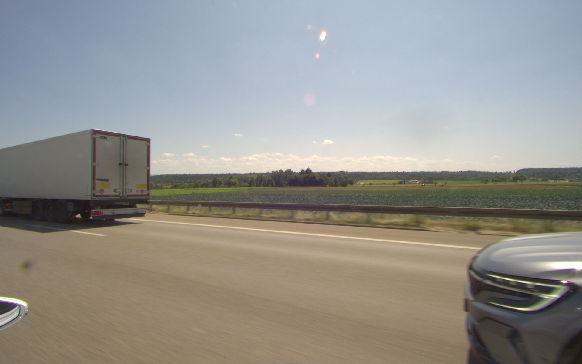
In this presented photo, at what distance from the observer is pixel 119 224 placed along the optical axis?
1405 centimetres

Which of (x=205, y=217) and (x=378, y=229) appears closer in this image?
(x=378, y=229)

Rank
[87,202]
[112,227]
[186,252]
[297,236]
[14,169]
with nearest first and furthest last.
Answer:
[186,252] < [297,236] < [112,227] < [87,202] < [14,169]

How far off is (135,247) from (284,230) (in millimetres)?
5397

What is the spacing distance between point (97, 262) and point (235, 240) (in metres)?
3.74

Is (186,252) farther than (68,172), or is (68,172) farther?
(68,172)

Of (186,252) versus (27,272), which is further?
(186,252)

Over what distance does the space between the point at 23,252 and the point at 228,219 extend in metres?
9.25

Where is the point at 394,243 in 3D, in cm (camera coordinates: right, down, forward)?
(305, 158, 879)

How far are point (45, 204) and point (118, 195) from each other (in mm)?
6158

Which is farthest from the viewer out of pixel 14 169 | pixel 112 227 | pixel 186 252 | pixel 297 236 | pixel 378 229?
pixel 14 169

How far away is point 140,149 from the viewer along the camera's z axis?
43.1 feet

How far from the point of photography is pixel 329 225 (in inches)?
509

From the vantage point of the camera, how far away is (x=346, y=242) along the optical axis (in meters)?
9.04

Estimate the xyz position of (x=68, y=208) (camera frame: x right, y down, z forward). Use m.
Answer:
(-10.37, 0.93, 13.82)

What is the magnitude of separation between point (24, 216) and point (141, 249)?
16760 mm

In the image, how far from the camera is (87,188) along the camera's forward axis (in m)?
12.7

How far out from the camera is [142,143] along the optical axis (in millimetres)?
13287

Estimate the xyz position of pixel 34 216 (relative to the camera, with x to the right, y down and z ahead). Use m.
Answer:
(-16.40, 1.75, 19.02)

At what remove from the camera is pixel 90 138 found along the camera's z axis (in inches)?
498

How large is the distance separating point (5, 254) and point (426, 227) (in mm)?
13046

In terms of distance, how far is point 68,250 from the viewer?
7.79 m

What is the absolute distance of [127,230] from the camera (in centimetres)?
1180
